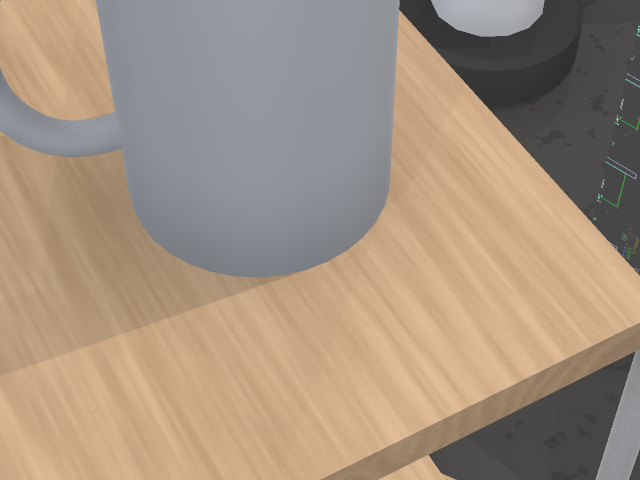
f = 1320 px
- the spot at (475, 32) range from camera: 0.72 m
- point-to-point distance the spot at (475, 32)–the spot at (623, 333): 0.39 m
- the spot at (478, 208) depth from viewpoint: 0.37 m
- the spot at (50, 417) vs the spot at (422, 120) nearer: The spot at (50, 417)
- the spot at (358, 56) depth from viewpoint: 0.31 m
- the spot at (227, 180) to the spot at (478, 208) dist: 0.08 m
